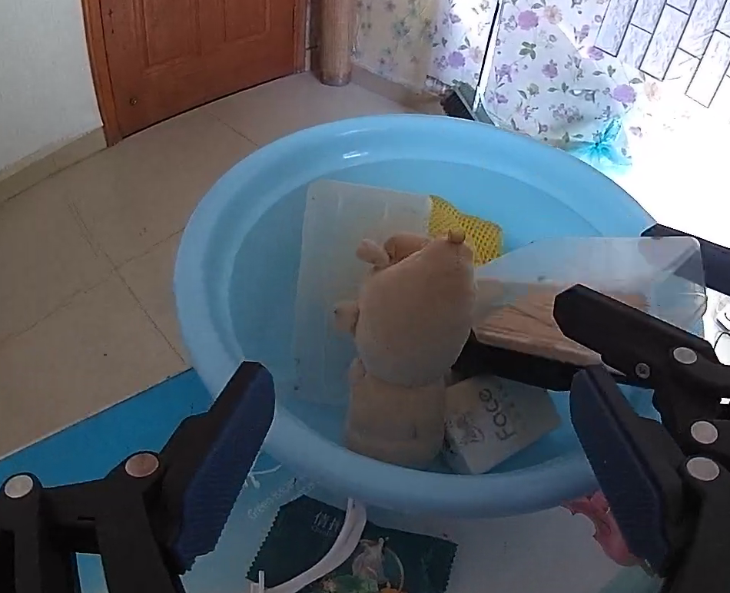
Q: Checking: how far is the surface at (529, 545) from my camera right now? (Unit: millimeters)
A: about 203 mm
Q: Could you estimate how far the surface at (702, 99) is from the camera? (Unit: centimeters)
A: about 90.4 cm
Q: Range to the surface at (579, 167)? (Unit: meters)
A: about 0.269 m
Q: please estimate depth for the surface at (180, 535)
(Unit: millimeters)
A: about 65 mm
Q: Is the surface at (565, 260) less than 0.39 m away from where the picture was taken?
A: yes
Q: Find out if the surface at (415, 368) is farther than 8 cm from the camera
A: yes
